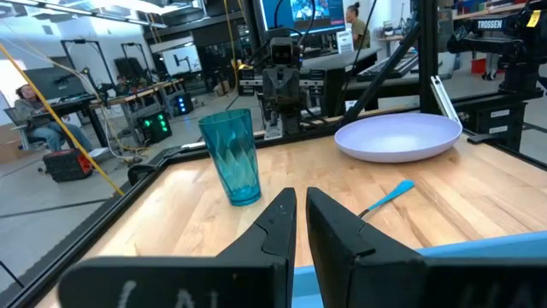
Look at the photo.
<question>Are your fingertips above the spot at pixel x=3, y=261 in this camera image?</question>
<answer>Yes.</answer>
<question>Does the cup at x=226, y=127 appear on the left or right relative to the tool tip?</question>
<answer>Confirmed: left.</answer>
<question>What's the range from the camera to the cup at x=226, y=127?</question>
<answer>It's about 43.9 cm away.</answer>
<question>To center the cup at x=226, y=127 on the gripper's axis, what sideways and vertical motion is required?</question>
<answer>The gripper should go 8.9 cm to the left and 5.0 cm down.</answer>
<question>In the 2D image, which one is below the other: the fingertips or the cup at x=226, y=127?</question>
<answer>In the 2D image, the fingertips are below the cup at x=226, y=127.</answer>
